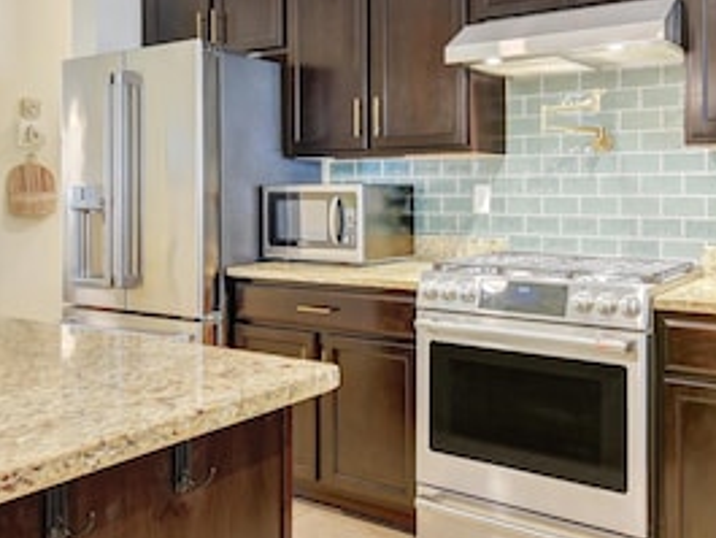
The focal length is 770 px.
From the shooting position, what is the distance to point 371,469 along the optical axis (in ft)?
9.46

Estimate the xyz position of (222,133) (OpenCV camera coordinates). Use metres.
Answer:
(-0.54, -0.56, 3.17)

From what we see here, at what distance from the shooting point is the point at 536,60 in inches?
103

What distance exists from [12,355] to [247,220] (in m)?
1.92

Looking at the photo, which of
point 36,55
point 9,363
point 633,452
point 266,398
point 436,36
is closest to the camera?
point 266,398

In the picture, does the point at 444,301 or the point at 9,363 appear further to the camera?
the point at 444,301

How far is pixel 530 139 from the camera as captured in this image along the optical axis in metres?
3.02

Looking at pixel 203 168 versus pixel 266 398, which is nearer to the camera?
pixel 266 398

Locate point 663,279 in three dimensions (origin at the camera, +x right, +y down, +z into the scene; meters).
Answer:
(0.94, 0.03, 2.31)

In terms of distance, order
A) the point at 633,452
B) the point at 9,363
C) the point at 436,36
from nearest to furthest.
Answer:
the point at 9,363, the point at 633,452, the point at 436,36

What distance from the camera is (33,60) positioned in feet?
15.5

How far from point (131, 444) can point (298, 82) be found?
102 inches

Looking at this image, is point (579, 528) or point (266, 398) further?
point (579, 528)

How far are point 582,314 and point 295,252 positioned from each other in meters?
1.40

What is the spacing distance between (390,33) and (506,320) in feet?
4.30

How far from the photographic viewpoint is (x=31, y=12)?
186 inches

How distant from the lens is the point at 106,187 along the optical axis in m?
3.34

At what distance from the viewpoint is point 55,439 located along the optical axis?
3.12 ft

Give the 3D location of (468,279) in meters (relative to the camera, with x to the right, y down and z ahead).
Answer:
(0.37, 0.03, 2.51)

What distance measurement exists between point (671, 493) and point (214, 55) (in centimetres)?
229

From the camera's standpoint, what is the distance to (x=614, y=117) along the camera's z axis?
2.79 metres

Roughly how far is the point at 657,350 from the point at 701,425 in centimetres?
23

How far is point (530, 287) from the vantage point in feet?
7.75
